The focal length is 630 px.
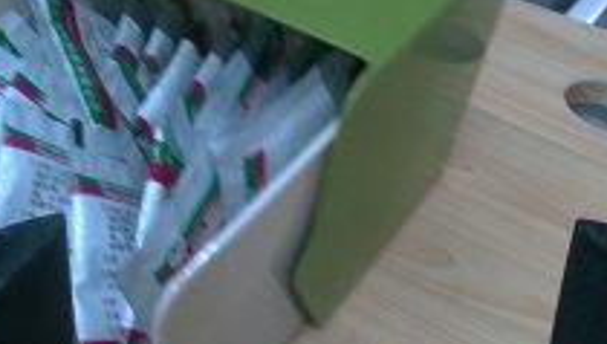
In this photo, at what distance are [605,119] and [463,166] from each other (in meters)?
0.120

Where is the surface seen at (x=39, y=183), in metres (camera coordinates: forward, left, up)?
(0.180, 0.078, -0.003)

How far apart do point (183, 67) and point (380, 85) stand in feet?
0.248

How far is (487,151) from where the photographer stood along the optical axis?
1.142 feet

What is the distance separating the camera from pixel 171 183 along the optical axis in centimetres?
18.7

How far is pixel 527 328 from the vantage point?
0.876ft

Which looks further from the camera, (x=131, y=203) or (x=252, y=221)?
(x=131, y=203)

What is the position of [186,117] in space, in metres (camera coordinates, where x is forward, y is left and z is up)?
(0.197, 0.037, 0.017)

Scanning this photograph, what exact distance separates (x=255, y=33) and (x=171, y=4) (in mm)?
52

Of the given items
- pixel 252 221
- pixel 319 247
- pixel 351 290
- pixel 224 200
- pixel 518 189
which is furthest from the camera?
pixel 518 189

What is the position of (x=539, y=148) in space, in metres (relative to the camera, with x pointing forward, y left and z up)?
(0.354, -0.126, 0.012)

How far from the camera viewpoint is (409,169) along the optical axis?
25.7cm

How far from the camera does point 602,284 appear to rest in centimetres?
8.6

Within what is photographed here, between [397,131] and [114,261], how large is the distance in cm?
10.0

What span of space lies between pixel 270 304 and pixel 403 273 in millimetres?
103

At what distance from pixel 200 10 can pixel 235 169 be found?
0.106m

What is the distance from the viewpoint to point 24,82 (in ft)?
0.691

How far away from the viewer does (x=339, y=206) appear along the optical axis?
0.641ft

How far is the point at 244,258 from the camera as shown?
0.156 metres

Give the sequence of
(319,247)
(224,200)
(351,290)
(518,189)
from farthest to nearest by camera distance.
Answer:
1. (518,189)
2. (351,290)
3. (319,247)
4. (224,200)

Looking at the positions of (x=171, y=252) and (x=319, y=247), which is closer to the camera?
(x=171, y=252)

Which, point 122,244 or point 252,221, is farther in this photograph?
point 122,244

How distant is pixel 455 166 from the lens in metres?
0.337
